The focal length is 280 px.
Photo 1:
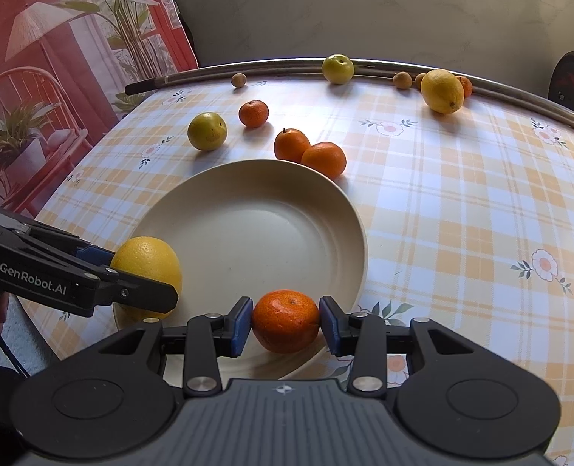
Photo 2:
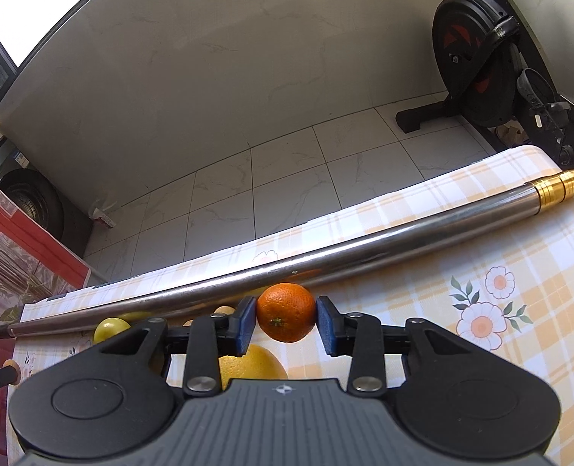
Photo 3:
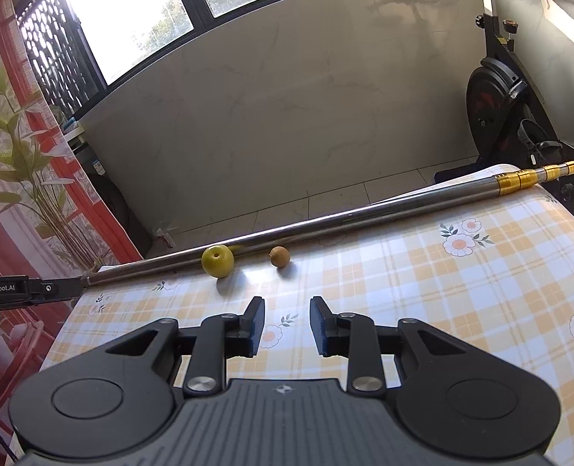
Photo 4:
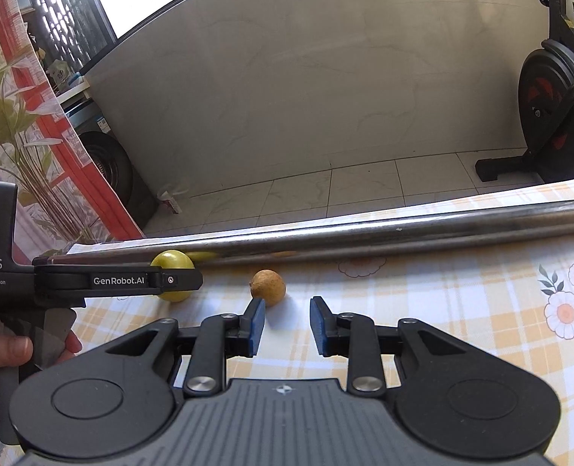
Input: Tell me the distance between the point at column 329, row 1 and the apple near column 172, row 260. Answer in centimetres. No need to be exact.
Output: The actual distance between the point at column 329, row 1 and the apple near column 172, row 260 is close to 106 centimeters.
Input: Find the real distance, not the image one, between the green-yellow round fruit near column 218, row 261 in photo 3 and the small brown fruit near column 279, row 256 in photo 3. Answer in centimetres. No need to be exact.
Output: The straight-line distance between the green-yellow round fruit near column 218, row 261 in photo 3 and the small brown fruit near column 279, row 256 in photo 3 is 9 centimeters.
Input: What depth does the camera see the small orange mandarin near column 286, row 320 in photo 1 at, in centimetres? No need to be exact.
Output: Judging by eye, the small orange mandarin near column 286, row 320 in photo 1 is 12 centimeters from the camera.
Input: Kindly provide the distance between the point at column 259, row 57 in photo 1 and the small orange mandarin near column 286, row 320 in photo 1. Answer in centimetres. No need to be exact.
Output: The distance separating the point at column 259, row 57 in photo 1 and the small orange mandarin near column 286, row 320 in photo 1 is roughly 164 centimeters.
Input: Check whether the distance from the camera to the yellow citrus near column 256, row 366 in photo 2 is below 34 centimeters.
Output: Yep
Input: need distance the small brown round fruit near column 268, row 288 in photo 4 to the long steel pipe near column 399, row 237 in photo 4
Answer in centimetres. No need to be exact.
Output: Straight-line distance, the small brown round fruit near column 268, row 288 in photo 4 to the long steel pipe near column 399, row 237 in photo 4: 10 centimeters.
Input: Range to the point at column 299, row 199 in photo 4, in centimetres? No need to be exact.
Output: The camera sees the point at column 299, row 199 in photo 4 at a depth of 120 centimeters.
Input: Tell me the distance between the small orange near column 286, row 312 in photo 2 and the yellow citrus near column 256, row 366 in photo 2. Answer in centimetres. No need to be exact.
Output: The segment joining the small orange near column 286, row 312 in photo 2 and the yellow citrus near column 256, row 366 in photo 2 has a length of 6 centimeters.
